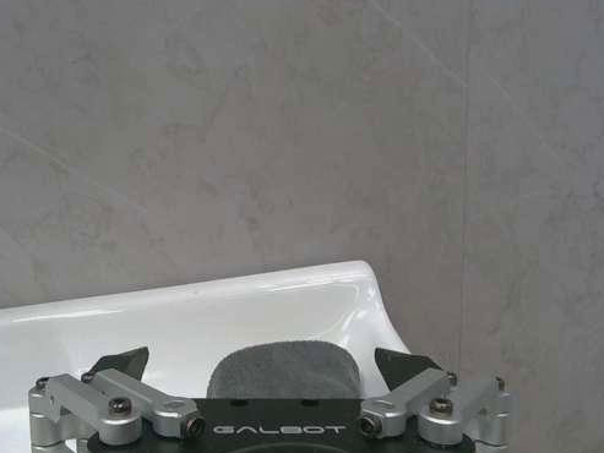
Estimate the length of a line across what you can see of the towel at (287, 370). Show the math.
True size ≈ 8.1 cm
Edges: (213, 370), (358, 370)
Size in pixels = 358 − 213 = 145 px
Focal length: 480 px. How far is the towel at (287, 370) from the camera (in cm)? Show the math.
Depth = focal length × true size ÷ size in pixels = 480 × 8.1 ÷ 145 = 26.8 cm
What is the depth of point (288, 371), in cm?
25.1
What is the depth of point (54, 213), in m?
0.324
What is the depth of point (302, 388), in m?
0.236
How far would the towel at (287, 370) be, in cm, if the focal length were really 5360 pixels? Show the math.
Depth = focal length × true size ÷ size in pixels = 5360 × 8.1 ÷ 145 = 299.4 cm
